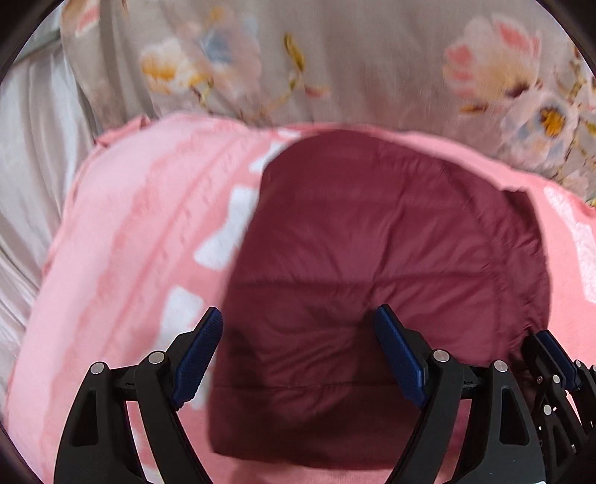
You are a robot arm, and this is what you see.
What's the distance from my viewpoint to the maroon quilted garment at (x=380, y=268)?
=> around 13.0 cm
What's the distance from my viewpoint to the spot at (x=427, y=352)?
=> around 7.1 cm
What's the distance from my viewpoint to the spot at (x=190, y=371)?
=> around 6.9 cm
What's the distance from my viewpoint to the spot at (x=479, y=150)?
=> around 30.3 cm
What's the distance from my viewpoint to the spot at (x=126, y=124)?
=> around 35.1 cm
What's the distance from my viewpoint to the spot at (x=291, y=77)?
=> around 29.3 cm
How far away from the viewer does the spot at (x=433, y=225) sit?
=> around 13.7 cm
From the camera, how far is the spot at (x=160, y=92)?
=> around 32.4 cm
